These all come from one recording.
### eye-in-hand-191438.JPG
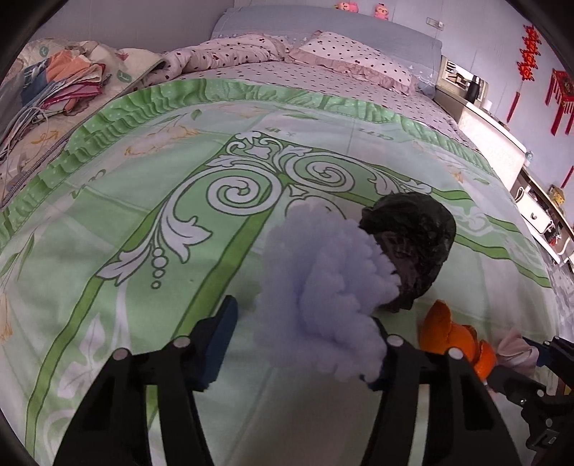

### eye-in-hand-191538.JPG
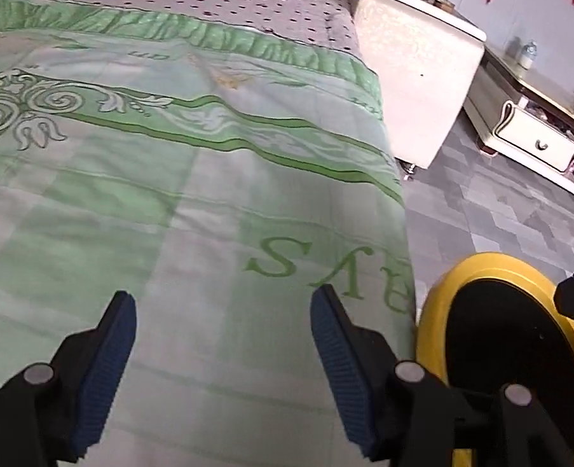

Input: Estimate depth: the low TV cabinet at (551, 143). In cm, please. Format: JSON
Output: {"value_cm": 175.1}
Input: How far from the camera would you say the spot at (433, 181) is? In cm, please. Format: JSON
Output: {"value_cm": 146.8}
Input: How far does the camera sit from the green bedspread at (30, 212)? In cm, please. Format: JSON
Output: {"value_cm": 28.1}
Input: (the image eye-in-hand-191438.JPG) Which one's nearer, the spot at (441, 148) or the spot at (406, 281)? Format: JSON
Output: {"value": "spot at (406, 281)"}
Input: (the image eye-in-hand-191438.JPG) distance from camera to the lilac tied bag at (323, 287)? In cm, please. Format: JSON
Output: {"value_cm": 8.5}
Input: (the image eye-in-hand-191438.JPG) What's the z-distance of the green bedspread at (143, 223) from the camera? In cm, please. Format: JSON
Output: {"value_cm": 15.9}
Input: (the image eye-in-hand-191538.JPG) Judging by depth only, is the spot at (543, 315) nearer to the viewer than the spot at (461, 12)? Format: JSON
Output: {"value": true}
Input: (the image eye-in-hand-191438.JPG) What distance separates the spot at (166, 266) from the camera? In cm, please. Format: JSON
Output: {"value_cm": 13.7}
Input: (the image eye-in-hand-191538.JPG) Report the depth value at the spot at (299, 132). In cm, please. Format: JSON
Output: {"value_cm": 46.4}
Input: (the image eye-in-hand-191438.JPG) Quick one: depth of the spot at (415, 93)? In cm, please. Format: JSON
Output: {"value_cm": 93.4}
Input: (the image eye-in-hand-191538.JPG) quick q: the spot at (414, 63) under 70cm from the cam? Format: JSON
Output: {"value": false}
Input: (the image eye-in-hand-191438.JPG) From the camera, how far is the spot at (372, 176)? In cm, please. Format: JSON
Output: {"value_cm": 23.3}
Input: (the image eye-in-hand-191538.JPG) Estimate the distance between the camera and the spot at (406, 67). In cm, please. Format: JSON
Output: {"value_cm": 115.2}
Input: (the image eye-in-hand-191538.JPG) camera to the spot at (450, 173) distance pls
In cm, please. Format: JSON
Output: {"value_cm": 156.8}
